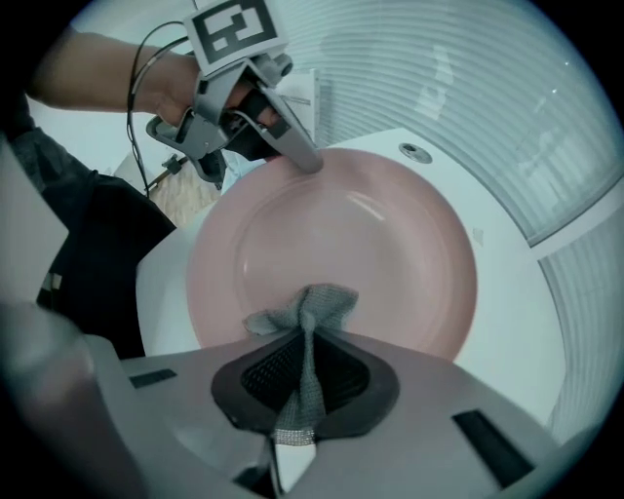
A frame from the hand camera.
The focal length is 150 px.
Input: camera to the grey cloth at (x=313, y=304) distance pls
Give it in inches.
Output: roughly 4.5 inches
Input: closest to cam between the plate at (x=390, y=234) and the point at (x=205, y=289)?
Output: the point at (x=205, y=289)
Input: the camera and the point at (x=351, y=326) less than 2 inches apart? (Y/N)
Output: N
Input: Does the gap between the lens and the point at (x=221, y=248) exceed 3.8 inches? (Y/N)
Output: Y
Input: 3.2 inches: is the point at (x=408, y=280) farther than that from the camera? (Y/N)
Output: Y
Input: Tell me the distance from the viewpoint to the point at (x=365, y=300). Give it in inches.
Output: roughly 4.7 inches
